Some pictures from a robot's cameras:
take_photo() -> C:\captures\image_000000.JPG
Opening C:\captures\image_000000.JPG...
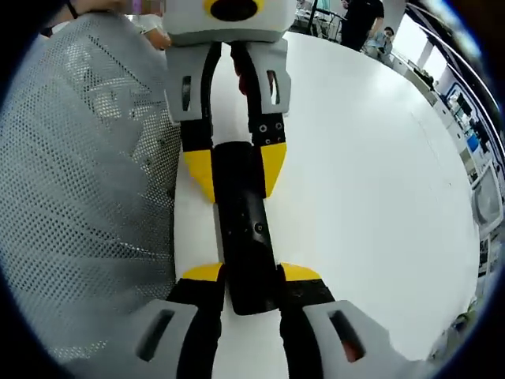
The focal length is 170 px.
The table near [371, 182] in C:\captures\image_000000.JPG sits 164 mm from the camera.
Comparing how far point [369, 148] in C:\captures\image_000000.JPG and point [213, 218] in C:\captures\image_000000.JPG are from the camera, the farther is point [369, 148] in C:\captures\image_000000.JPG.
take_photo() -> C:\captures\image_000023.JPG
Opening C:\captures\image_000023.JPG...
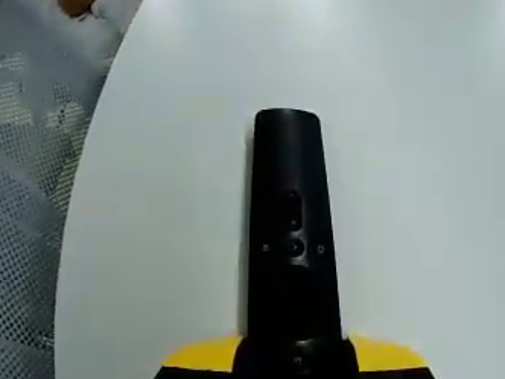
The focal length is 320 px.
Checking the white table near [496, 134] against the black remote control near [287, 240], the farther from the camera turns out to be the white table.
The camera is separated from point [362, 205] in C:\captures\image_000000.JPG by 152 mm.
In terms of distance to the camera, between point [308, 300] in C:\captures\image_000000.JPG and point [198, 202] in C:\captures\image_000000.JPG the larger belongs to point [198, 202] in C:\captures\image_000000.JPG.
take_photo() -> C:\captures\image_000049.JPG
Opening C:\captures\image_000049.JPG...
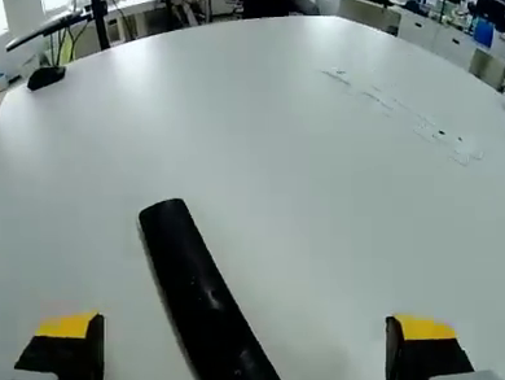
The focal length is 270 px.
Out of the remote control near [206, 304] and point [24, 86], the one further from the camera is point [24, 86].
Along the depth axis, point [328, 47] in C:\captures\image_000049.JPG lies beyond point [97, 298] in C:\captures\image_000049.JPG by 386 mm.
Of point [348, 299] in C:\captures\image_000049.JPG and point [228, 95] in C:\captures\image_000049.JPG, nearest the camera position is point [348, 299] in C:\captures\image_000049.JPG.
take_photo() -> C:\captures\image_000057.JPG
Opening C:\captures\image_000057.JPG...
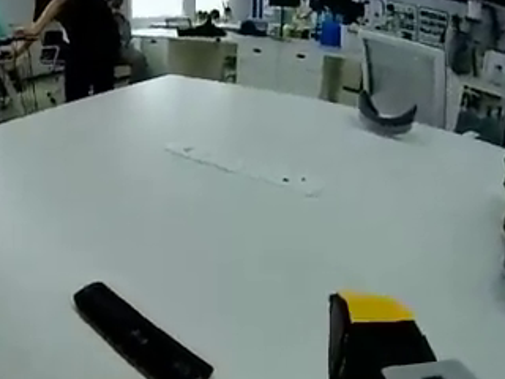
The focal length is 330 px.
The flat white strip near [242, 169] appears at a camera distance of 573 mm.
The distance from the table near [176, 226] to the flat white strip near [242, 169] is 193 mm.
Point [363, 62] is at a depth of 1304 mm.
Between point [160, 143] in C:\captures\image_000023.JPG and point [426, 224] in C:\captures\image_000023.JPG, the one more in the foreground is point [426, 224] in C:\captures\image_000023.JPG.
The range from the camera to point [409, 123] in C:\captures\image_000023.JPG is 176 mm.
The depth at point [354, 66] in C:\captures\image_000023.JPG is 214 mm.
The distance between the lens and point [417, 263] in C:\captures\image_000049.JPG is 173 mm.
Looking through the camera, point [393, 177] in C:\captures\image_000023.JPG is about 158 mm away.
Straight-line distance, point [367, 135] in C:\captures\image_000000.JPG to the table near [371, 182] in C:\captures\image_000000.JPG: 83 mm.
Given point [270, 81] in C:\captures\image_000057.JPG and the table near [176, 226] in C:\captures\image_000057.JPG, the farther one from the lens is point [270, 81] in C:\captures\image_000057.JPG.
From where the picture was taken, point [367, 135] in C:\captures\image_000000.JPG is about 195 mm away.
